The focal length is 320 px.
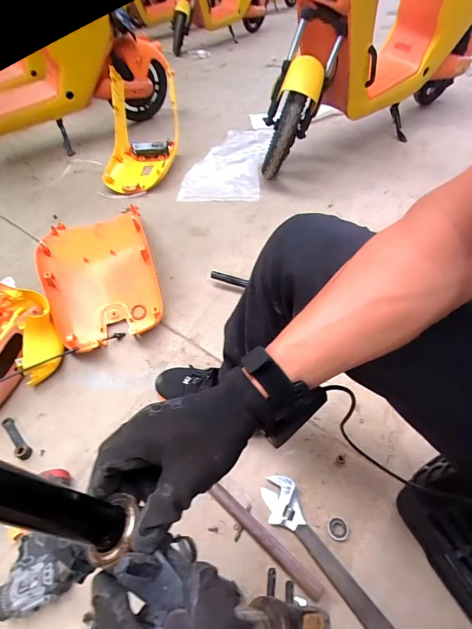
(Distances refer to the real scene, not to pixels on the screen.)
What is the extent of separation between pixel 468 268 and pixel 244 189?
125.6 centimetres

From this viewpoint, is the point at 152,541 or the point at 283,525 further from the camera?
the point at 283,525

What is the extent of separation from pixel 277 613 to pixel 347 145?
181.8cm

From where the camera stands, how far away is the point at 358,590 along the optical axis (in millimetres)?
500

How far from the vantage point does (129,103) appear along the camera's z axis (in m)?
2.096

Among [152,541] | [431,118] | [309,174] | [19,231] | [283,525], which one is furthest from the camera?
[431,118]

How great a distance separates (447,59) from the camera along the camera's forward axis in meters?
1.549

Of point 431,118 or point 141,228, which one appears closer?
point 141,228

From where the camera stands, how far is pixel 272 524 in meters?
0.562

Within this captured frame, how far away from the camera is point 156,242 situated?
114.0 cm

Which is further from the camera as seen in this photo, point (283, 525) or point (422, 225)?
point (283, 525)

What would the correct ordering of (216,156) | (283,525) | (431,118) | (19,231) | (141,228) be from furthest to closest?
(431,118)
(216,156)
(19,231)
(141,228)
(283,525)

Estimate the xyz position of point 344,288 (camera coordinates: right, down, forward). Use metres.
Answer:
(0.088, -0.021, 0.263)

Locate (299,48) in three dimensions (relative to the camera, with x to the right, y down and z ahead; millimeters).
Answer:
(231, -967, 1180)

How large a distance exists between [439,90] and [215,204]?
155.2 centimetres

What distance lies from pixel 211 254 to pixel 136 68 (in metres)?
1.475

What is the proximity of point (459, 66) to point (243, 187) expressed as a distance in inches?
53.47

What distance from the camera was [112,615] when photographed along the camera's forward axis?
204 mm

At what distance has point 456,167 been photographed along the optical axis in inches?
55.10

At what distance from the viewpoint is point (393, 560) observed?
526 mm

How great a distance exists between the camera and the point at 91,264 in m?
0.988

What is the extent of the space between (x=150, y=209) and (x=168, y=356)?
0.791m

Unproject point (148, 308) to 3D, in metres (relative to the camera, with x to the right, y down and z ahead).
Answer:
(-0.250, -0.016, 0.924)
